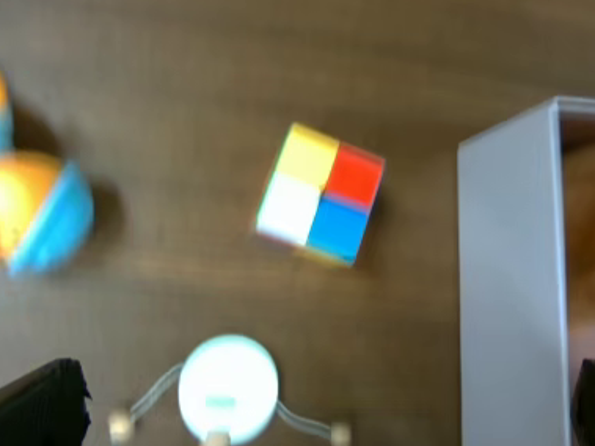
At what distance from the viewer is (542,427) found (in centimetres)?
21.8

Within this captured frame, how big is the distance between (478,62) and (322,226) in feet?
0.544

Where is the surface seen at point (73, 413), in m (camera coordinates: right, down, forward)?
(-0.040, 0.034, 0.095)

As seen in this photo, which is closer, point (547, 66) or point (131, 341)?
point (131, 341)

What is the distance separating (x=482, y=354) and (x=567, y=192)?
9.6cm

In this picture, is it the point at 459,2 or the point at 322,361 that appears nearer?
the point at 322,361

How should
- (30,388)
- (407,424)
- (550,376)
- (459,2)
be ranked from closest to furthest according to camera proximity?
(30,388)
(550,376)
(407,424)
(459,2)

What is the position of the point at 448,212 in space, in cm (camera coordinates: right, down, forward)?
(9.1, -0.6, 30.1)

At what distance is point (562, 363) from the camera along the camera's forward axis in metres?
0.206

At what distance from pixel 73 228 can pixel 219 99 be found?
0.104 metres

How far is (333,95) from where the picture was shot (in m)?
0.297

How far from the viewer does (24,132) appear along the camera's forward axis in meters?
0.269

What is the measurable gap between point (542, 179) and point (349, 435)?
6.62 inches

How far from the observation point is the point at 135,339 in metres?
0.268

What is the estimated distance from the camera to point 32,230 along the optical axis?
0.729 ft

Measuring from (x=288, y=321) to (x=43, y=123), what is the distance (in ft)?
0.541

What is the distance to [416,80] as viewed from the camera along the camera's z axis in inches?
12.06

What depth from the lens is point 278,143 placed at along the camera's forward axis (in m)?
0.289

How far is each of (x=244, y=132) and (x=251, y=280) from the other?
8.2 cm

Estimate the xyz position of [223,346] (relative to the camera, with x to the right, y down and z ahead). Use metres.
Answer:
(-0.037, 0.063, 0.266)

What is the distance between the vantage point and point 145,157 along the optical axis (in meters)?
0.277

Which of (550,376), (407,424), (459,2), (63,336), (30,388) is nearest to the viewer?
(30,388)
